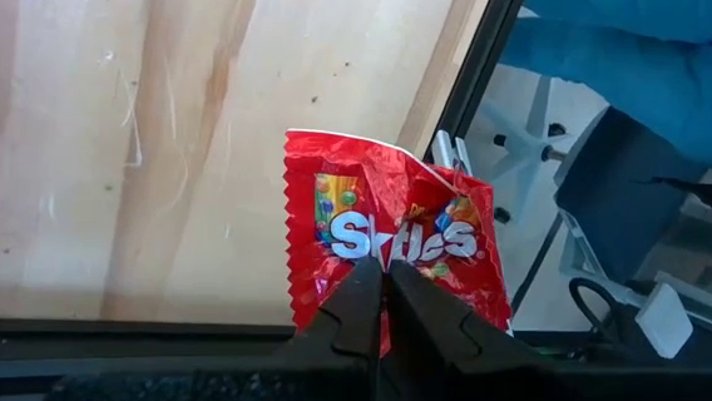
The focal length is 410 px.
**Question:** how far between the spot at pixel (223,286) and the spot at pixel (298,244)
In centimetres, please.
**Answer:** I get 7.6 centimetres.

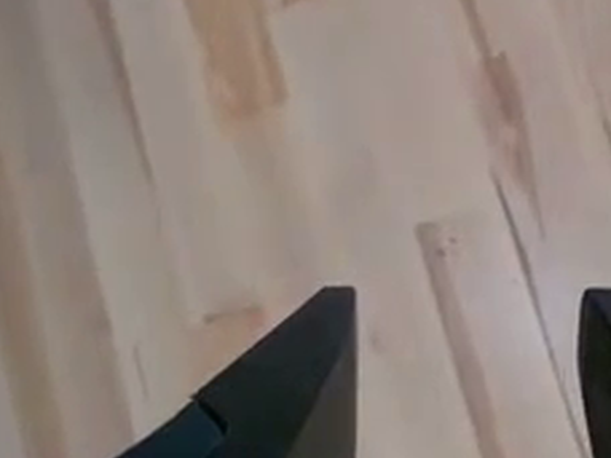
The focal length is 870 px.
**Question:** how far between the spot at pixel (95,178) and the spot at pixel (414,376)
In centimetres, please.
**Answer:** I get 20.9 centimetres.

